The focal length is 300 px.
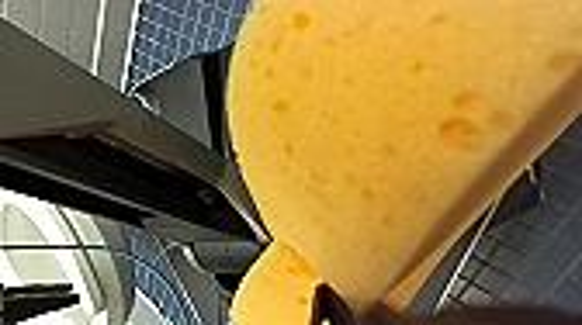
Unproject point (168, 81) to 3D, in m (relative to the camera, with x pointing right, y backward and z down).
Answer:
(-0.219, -0.575, -0.161)

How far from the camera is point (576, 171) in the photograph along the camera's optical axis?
536 mm

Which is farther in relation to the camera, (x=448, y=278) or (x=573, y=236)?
(x=573, y=236)

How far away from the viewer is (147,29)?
94.1 centimetres

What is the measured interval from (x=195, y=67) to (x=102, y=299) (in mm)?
454

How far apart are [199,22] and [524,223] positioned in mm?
903

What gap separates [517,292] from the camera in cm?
61.3

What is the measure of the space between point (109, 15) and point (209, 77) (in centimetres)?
62.3

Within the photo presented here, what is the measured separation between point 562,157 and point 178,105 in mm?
707

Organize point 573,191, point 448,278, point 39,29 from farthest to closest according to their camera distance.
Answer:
1. point 39,29
2. point 573,191
3. point 448,278

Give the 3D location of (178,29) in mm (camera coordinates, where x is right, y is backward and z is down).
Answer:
(-304, -876, -396)

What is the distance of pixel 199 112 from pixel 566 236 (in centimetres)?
71.3

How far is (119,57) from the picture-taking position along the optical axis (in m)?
1.002

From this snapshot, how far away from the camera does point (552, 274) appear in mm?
578

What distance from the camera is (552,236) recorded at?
0.569 m

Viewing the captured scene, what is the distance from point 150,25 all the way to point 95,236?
668 millimetres

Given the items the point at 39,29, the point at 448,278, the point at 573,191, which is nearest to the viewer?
the point at 448,278

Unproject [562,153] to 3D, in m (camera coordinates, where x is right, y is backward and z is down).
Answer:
(0.505, -0.541, -0.021)

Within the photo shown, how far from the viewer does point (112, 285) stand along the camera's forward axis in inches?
22.22

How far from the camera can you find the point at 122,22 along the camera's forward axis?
0.957m

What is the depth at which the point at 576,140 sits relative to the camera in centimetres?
52.9

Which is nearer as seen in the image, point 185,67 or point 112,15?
point 185,67
